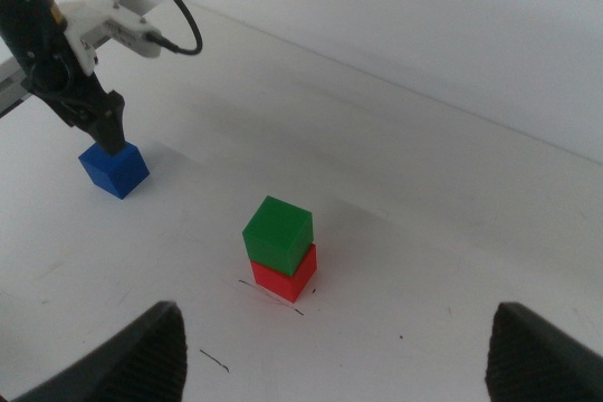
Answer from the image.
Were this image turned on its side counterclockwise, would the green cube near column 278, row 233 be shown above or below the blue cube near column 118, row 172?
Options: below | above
above
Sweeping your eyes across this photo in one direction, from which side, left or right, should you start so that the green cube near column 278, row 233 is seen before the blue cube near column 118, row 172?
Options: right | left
right
